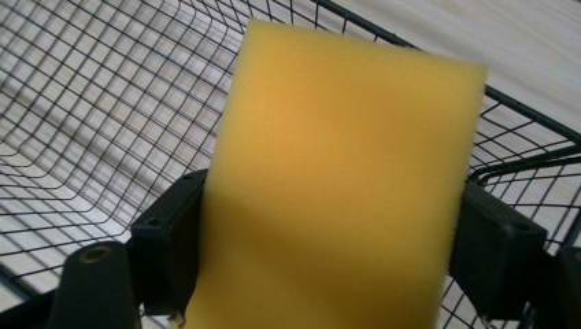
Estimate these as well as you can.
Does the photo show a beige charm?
No.
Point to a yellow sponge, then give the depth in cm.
column 336, row 185, 7.7 cm
